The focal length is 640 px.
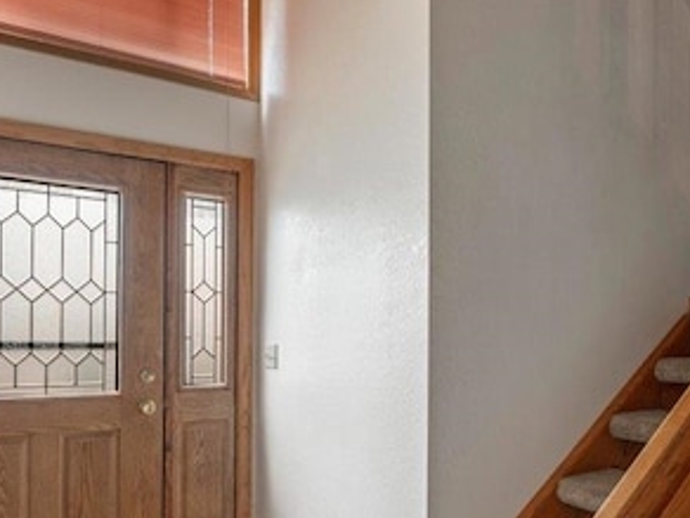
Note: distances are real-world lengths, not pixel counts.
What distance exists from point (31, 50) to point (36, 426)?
1510 mm

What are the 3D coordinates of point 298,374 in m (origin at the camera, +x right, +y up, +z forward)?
(-0.17, -0.48, 2.65)

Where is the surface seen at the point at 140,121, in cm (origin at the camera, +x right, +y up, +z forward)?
(-85, 56, 304)

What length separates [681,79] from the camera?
239 centimetres

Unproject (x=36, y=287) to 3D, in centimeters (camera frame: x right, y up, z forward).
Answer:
(-123, -14, 284)

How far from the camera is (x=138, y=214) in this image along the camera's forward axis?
3002 mm

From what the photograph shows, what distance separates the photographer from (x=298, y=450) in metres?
2.61

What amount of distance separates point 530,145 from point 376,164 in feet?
1.64

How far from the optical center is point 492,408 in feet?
6.19

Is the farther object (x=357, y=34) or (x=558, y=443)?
(x=357, y=34)

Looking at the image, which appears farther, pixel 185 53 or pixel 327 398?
pixel 185 53

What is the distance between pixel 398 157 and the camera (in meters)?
2.05

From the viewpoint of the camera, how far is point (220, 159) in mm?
3155

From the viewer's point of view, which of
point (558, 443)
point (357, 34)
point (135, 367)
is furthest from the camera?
point (135, 367)

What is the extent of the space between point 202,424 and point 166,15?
1868mm

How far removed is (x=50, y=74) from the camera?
295 cm

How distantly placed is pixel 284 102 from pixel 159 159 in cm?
60

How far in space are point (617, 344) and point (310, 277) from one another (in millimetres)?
1192

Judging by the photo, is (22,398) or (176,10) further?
(176,10)

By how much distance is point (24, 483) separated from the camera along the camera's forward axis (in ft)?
8.84

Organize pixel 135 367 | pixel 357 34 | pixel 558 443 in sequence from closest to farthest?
pixel 558 443
pixel 357 34
pixel 135 367

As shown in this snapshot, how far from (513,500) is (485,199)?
0.93 m

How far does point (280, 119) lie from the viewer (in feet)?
9.92
